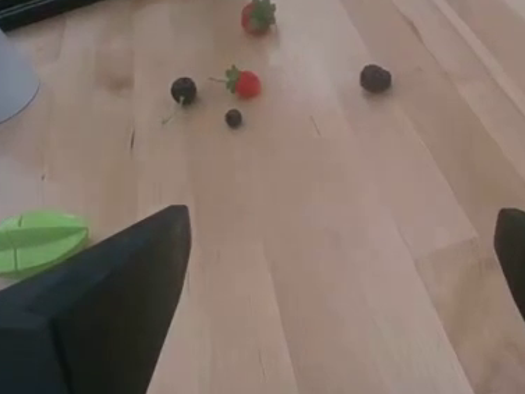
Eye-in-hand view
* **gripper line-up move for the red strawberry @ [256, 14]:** left by 5.9 cm and up by 3.7 cm
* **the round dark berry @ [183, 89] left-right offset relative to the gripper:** left by 12.5 cm
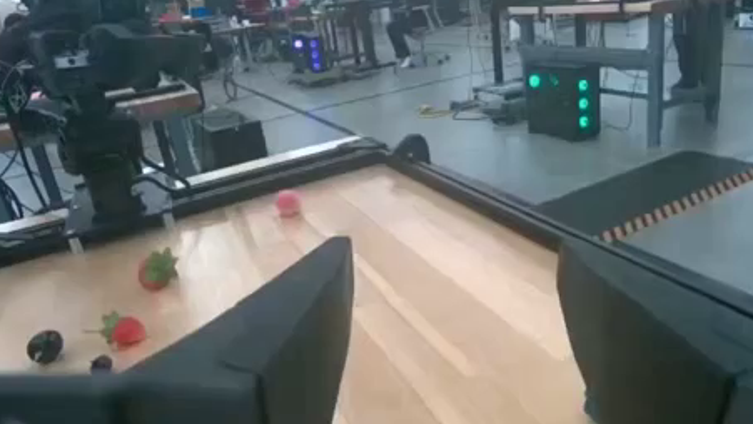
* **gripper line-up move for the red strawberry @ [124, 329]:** left by 25.0 cm and down by 21.7 cm
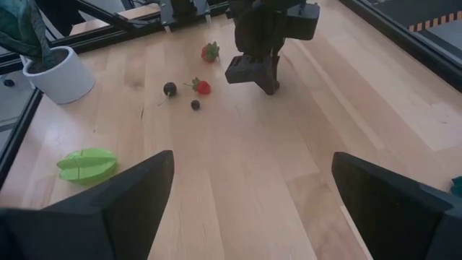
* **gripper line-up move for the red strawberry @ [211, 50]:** left by 5.2 cm and up by 4.0 cm
